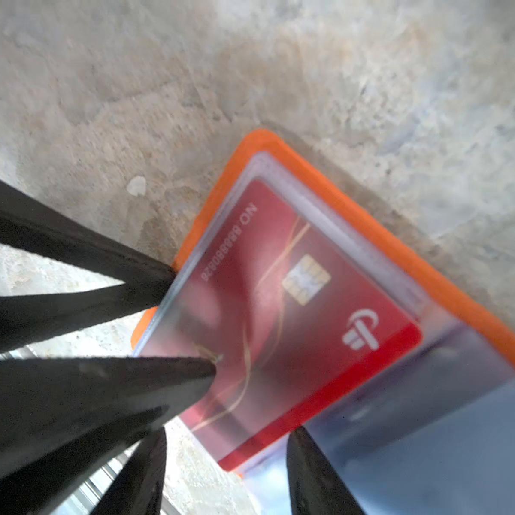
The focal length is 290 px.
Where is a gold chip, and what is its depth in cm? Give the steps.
Location: (306, 278)
Edge pixels: (290, 295), (320, 264)
Apparent size = √((320 - 290)² + (295 - 264)²) = 43 px
Physical size ≈ 1.1 cm
Depth = focal length · physical size / apparent size = 290 · 1.1 / 43 = 7.4 cm
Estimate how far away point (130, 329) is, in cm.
13.1
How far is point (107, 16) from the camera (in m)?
0.09
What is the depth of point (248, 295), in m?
0.08
